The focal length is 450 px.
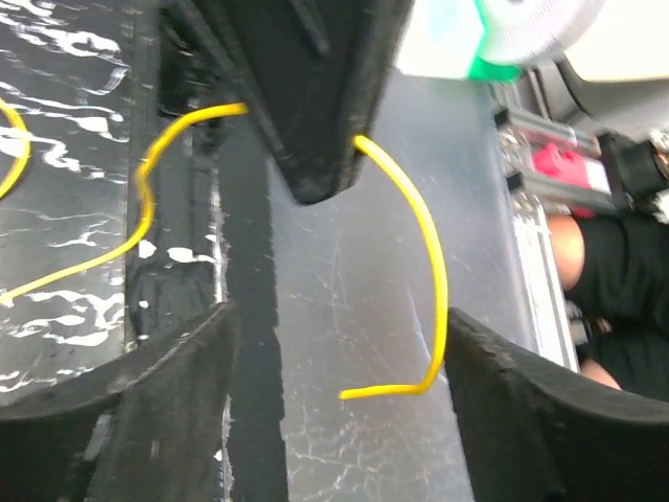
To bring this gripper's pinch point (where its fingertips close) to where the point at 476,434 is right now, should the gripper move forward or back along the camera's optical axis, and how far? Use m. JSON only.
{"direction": "back", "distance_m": 0.042}

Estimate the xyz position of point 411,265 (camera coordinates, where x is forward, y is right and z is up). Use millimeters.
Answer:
(525, 90, -17)

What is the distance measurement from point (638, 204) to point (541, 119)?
9.79 inches

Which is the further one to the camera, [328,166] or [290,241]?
[290,241]

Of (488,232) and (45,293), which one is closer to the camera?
(45,293)

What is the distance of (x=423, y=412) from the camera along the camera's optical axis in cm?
48.0

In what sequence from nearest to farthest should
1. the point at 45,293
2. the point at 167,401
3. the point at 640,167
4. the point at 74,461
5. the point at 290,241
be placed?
1. the point at 74,461
2. the point at 167,401
3. the point at 45,293
4. the point at 290,241
5. the point at 640,167

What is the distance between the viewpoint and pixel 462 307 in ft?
1.80

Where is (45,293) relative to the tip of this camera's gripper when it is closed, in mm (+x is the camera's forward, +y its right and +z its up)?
(180, -210, -12)

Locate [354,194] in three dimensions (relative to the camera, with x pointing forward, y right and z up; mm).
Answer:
(509, 23, 64)

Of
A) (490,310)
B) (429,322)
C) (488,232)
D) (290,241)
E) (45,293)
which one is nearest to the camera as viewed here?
(45,293)

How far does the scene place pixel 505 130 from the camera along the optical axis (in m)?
0.69

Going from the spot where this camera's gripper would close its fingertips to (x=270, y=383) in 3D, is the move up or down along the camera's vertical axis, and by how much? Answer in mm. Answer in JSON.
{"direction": "down", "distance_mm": 97}

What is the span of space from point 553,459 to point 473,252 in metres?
0.54

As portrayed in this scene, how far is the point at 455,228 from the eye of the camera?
0.58m

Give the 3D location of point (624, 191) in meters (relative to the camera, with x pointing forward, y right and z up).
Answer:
(0.773, 0.506, 0.103)

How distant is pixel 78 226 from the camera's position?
1.157 ft

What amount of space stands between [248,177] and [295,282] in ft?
0.37

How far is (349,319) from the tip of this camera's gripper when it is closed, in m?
0.32

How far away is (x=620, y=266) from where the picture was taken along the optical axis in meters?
0.79

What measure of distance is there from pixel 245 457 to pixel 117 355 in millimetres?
131

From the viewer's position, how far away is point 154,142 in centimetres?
40.3

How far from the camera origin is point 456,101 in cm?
65.6

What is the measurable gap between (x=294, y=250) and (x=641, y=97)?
177.5 cm

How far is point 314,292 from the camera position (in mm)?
447

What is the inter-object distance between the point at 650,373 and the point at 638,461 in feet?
2.97

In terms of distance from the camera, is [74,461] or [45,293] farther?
[45,293]
